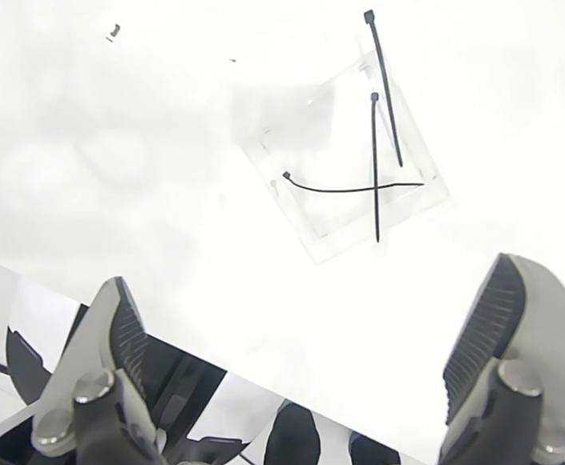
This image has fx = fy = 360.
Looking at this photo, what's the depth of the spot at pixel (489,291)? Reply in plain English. About 0.092m from the camera.
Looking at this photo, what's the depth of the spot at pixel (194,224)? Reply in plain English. About 0.279m from the camera.
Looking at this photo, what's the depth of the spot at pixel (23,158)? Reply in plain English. About 0.279m from the camera.
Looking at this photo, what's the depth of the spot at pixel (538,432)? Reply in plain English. About 0.062m from the camera.
